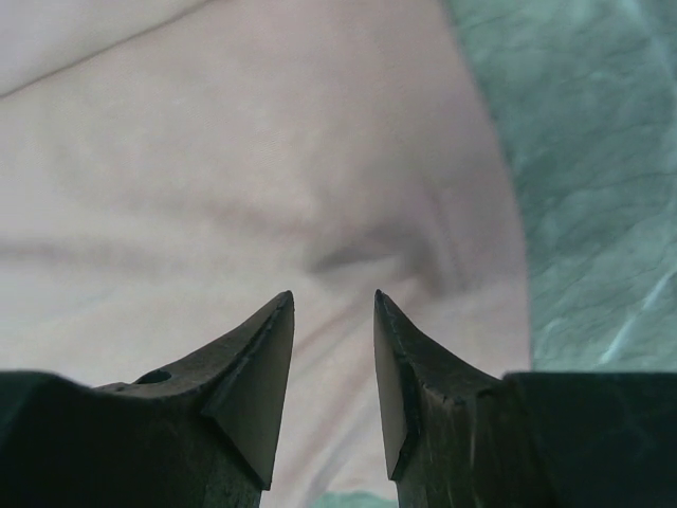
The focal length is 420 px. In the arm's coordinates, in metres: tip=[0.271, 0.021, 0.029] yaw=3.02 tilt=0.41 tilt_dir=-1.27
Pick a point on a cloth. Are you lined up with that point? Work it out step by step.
Cloth: pixel (207, 158)
Going straight down, the gripper lands at: (343, 273)
Gap right in the image ≈ -0.050 m
Gap up in the image ≈ 0.045 m
Image right, in the arm's axes = (cos(yaw), sin(yaw)) = (cos(3.02), sin(3.02)) = (-0.993, 0.121)
Image up, in the arm's axes = (-sin(yaw), cos(yaw)) = (-0.121, -0.993)
Move = gap right × image right + gap up × image up = -0.050 × (-0.993, 0.121) + 0.045 × (-0.121, -0.993) = (0.044, -0.051) m
Goal = tip + move = (0.271, 0.021) + (0.044, -0.051) = (0.315, -0.030) m
Distance to move = √(0.044² + (-0.051)²) = 0.067 m
Lined up (within 0.02 m)? 0.067 ≥ 0.02, so no
